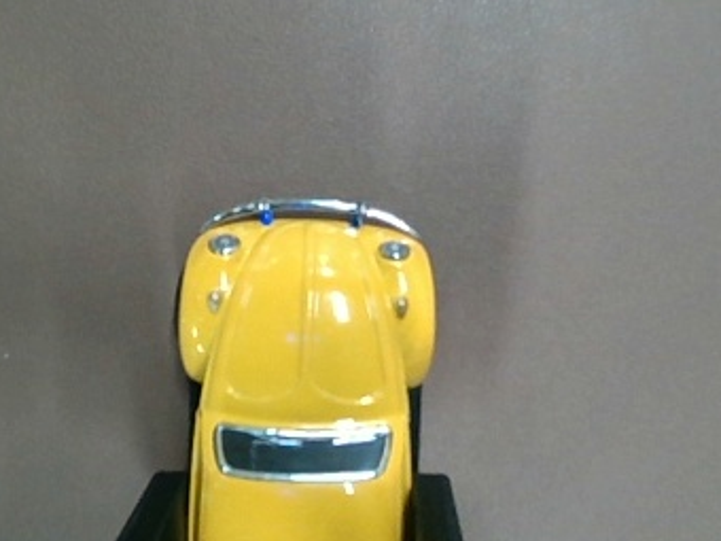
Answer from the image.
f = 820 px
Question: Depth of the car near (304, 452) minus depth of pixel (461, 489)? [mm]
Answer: -36 mm

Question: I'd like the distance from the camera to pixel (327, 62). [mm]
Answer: 158 mm

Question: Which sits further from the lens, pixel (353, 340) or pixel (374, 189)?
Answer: pixel (374, 189)

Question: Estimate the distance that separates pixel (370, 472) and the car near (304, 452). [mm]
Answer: 11 mm

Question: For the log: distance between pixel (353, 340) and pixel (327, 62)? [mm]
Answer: 56 mm

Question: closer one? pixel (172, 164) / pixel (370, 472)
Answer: pixel (370, 472)

